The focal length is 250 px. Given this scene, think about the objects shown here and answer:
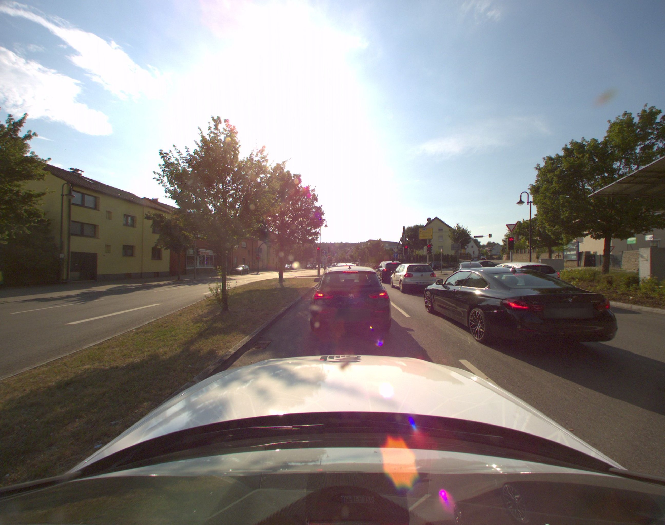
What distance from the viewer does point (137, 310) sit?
841cm

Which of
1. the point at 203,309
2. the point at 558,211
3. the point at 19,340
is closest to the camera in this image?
the point at 19,340

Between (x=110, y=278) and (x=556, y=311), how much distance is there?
92.6 ft

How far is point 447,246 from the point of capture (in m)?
67.5

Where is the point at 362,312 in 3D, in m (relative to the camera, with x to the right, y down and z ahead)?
(0.51, 1.01, 4.89)

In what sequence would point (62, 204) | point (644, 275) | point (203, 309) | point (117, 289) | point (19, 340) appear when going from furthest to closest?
point (62, 204), point (117, 289), point (644, 275), point (203, 309), point (19, 340)

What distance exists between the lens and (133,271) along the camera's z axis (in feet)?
76.3

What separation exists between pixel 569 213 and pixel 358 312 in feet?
44.0

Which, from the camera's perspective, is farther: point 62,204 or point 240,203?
point 62,204

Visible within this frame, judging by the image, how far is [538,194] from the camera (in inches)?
584

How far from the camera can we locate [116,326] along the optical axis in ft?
19.9

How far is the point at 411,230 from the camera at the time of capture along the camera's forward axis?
177ft

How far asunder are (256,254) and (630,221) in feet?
179

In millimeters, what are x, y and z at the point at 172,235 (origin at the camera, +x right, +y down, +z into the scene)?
(-14332, -2178, 21685)

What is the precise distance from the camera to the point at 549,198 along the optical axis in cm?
1363

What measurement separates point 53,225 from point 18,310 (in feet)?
42.4

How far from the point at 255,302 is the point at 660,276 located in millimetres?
15243

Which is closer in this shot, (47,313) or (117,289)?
(47,313)

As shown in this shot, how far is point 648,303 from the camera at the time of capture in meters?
7.44

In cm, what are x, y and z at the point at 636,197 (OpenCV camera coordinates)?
(1253, -262, 1041)

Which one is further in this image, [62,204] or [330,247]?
[330,247]

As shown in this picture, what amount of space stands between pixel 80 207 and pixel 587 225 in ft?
107

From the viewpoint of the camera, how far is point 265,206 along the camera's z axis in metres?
7.91
